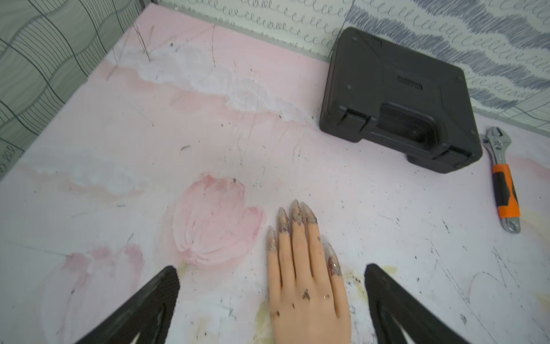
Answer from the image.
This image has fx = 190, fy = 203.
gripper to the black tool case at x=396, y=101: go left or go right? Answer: Right
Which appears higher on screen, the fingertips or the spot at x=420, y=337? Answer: The fingertips
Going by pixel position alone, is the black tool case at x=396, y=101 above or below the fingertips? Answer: Above
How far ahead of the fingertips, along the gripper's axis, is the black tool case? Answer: Roughly 0.231 m
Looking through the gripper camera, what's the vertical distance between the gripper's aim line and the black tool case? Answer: 0.042 m up
